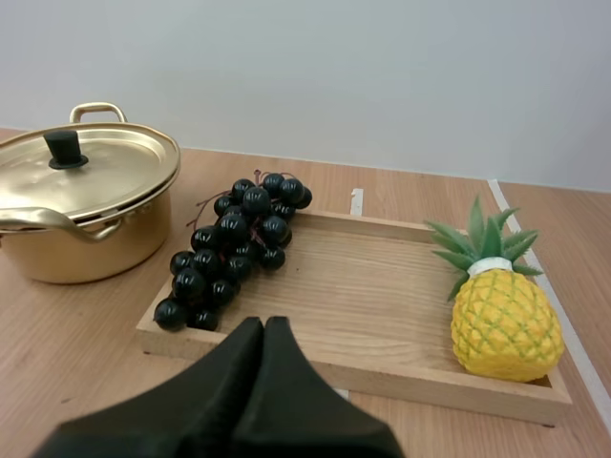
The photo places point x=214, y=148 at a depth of 50 centimetres.
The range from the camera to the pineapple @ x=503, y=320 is 20 centimetres.
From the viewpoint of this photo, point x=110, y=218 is 25 centimetres away.
